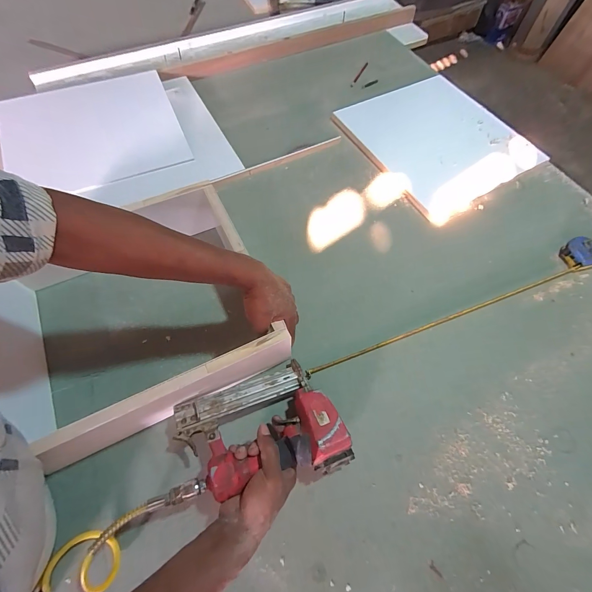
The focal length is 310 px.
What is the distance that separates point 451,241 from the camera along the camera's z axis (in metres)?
0.68

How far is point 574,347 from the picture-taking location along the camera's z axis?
22.35 inches

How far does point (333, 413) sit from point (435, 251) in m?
0.42

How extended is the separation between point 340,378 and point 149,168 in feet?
2.11

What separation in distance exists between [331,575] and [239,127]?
96.3cm

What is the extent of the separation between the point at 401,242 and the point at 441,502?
0.48 metres

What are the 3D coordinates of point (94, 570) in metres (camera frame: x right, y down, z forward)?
(-0.262, 0.356, 0.392)

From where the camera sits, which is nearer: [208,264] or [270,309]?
[208,264]

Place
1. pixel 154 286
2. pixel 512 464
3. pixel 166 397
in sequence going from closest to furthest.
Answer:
pixel 166 397, pixel 512 464, pixel 154 286

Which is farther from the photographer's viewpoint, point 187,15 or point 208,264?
point 187,15

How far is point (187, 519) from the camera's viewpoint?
43.2 centimetres

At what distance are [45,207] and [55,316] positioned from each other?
0.38 metres

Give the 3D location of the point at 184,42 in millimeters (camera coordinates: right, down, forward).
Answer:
(-353, -800, 996)

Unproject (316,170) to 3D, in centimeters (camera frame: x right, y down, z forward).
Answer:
(4.9, -30.5, 75.8)

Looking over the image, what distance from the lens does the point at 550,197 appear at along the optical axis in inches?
29.49

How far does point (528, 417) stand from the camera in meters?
0.51

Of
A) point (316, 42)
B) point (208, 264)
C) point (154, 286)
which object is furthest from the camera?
point (316, 42)

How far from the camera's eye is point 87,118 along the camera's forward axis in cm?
81.8

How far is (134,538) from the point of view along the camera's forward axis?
421mm

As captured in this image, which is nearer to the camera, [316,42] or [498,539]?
[498,539]

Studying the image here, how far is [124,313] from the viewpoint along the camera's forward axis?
587 mm

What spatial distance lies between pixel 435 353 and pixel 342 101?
2.450ft

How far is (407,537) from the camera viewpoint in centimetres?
42.2
